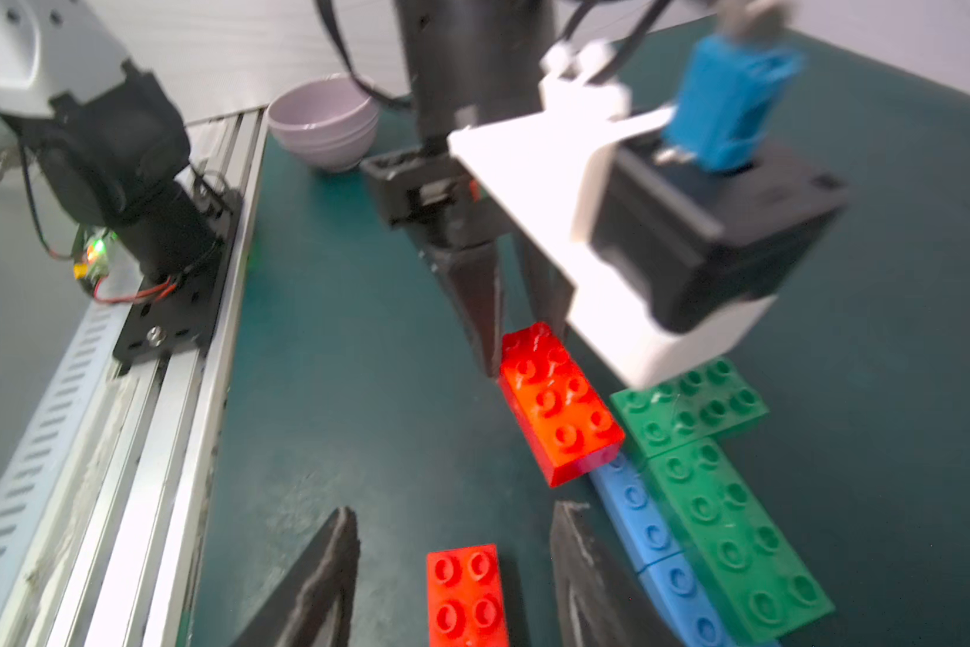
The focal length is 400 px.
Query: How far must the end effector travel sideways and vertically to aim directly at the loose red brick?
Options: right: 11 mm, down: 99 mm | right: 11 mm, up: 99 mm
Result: right: 11 mm, down: 99 mm
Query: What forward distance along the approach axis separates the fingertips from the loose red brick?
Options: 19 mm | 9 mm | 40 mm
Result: 40 mm
